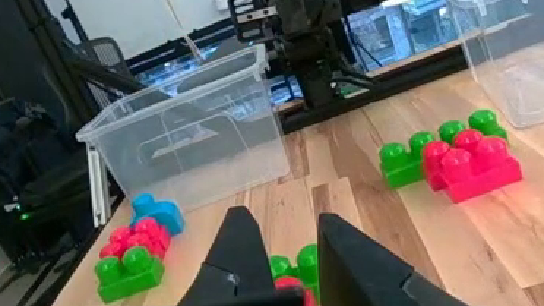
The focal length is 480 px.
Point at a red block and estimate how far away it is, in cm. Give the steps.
Location: (470, 169)
Edges: (427, 178), (507, 149)
Size in pixels = sqrt((507 - 427)^2 + (178 - 149)^2) = 85 px
Physical size ≈ 7.3 cm
Depth = focal length * physical size / size in pixels = 480 * 7.3 / 85 = 41.2 cm
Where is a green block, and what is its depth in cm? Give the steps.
Location: (129, 275)
Edges: (99, 283), (161, 260)
Size in pixels = sqrt((161 - 99)^2 + (283 - 260)^2) = 66 px
Physical size ≈ 6.6 cm
Depth = focal length * physical size / size in pixels = 480 * 6.6 / 66 = 48.0 cm
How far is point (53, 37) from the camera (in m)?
0.716
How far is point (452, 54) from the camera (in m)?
0.770
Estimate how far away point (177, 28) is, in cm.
333.5
